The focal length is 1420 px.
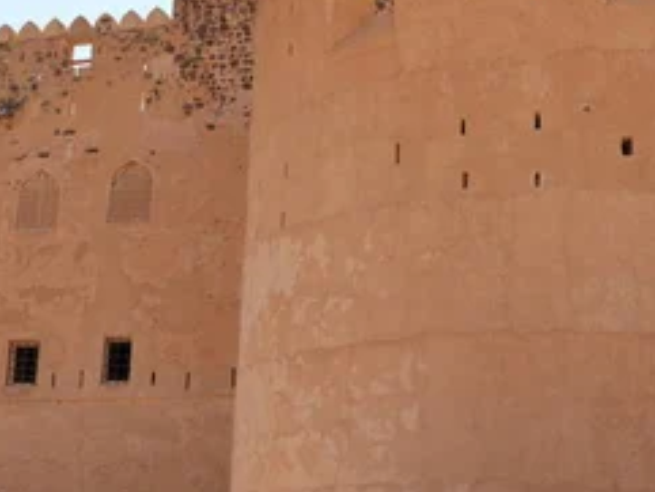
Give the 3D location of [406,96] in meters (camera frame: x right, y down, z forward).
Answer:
(0.80, -1.52, 14.39)

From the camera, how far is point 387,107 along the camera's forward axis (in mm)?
14503

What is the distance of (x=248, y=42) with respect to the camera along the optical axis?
2021 cm

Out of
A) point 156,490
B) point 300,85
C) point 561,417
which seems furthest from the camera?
point 156,490

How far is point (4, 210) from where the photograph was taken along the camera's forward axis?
20.8m

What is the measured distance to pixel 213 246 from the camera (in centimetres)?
1960

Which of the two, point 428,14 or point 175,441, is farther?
point 175,441

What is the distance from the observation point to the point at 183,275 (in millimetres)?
19622

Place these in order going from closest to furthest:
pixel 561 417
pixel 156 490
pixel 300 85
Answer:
pixel 561 417
pixel 300 85
pixel 156 490

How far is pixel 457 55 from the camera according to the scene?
46.6 feet

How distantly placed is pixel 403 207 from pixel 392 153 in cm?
62

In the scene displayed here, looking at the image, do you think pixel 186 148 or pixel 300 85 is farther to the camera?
pixel 186 148

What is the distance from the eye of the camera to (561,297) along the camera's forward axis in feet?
43.3

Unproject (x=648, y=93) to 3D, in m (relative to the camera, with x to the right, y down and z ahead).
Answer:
(3.07, -1.46, 13.75)

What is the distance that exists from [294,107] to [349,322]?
108 inches

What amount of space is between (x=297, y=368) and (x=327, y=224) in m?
1.52

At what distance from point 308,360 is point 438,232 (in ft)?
6.41

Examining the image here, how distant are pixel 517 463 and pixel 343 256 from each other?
2.85m

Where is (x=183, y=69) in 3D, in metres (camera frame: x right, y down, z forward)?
(-2.09, -2.56, 20.45)

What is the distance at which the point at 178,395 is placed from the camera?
19.1 m

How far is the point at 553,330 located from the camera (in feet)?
43.1

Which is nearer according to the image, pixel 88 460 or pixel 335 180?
pixel 335 180

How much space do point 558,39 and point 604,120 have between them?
0.94 metres
